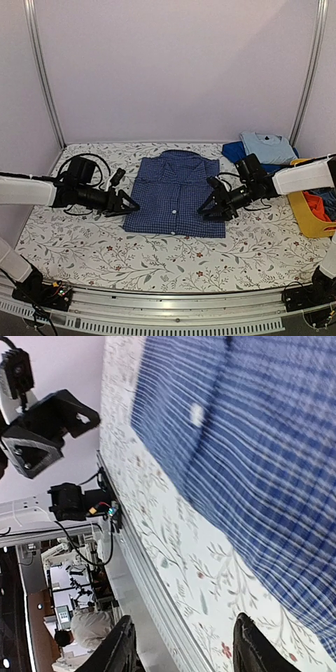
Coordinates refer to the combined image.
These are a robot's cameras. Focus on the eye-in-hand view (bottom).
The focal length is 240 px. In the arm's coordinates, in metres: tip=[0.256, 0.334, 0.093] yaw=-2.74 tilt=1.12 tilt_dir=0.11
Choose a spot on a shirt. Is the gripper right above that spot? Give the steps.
Shirt: at (291, 462)
Spot straight below the gripper: (270, 589)
Error right in the picture ≈ 0.013 m
Error up in the picture ≈ 0.067 m
Picture right, in the arm's axes = (cos(yaw), sin(yaw)) = (cos(-2.74), sin(-2.74)) = (-0.920, -0.391)
Picture up, in the arm's axes = (-sin(yaw), cos(yaw)) = (0.391, -0.920)
Move = error right * picture right + error up * picture up = 0.013 * (-0.920, -0.391) + 0.067 * (0.391, -0.920) = (0.014, -0.067) m
Goal = tip + move = (0.256, 0.334) + (0.014, -0.067) = (0.270, 0.267) m
Length of the move = sqrt(0.014^2 + (-0.067)^2) = 0.068 m
Lined up (within 0.02 m)? 0.068 >= 0.02, so no
